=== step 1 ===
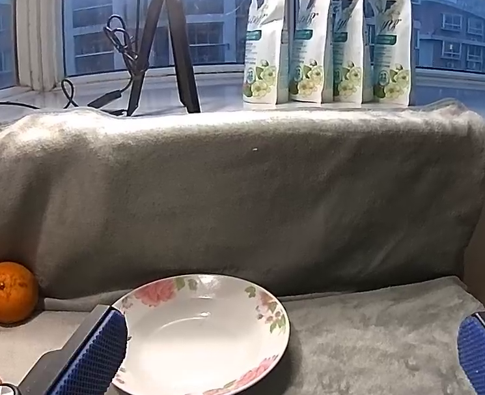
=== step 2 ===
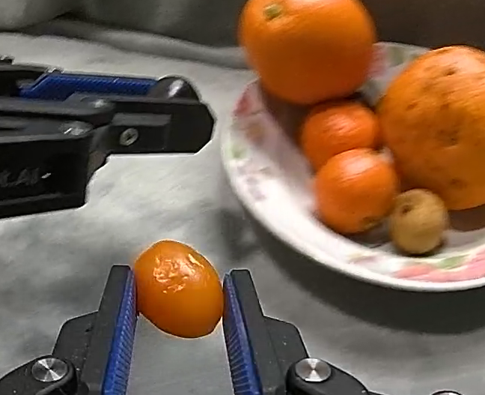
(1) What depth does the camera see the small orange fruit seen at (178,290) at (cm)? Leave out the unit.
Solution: 11.5
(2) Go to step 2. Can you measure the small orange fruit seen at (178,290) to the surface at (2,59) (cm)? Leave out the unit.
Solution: 11.5
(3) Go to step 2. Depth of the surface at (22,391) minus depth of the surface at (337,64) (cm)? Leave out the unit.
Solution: -13.6
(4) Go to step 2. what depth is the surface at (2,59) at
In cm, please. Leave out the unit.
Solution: 15.5
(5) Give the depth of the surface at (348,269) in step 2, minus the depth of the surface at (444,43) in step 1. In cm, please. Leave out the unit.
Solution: -94.6
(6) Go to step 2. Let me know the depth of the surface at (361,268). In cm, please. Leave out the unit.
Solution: 16.4
